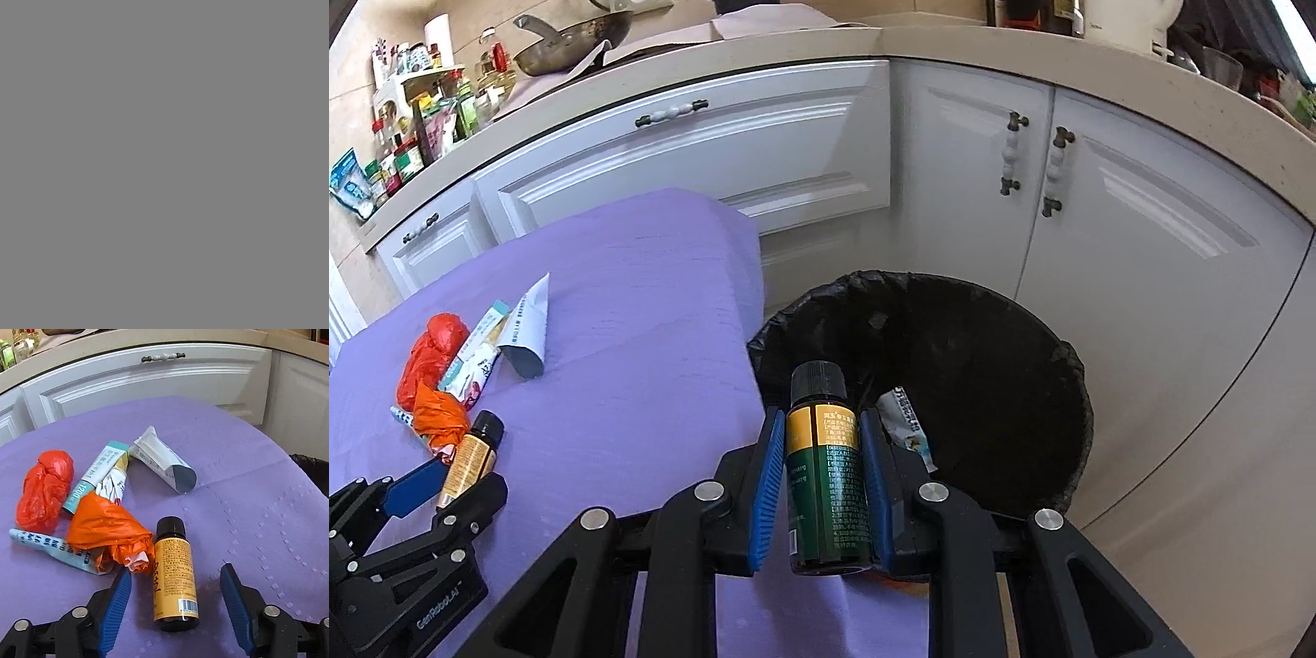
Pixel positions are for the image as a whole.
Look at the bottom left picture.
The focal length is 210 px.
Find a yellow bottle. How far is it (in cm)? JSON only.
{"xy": [173, 576], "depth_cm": 10.7}
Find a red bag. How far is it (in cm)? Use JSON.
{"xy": [46, 491], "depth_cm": 14.0}
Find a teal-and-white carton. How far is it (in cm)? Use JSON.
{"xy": [97, 476], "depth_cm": 17.2}
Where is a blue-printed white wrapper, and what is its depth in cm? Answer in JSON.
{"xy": [53, 549], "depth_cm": 12.7}
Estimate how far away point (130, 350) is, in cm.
39.9
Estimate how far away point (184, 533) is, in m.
0.13
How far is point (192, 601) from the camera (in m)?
0.10
